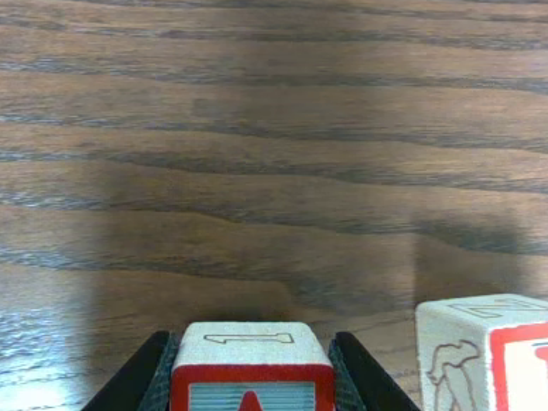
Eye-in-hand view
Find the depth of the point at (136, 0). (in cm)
11.4

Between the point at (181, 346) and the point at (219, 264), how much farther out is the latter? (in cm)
2.9

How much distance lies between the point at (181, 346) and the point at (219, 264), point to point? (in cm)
3.2

